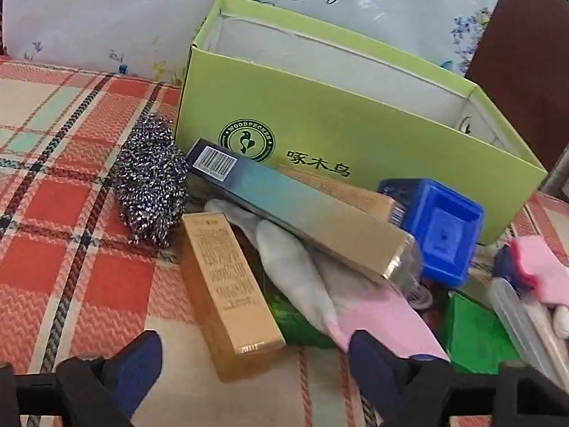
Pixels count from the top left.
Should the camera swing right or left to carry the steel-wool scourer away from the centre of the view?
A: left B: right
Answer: B
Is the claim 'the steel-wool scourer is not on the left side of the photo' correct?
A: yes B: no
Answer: B
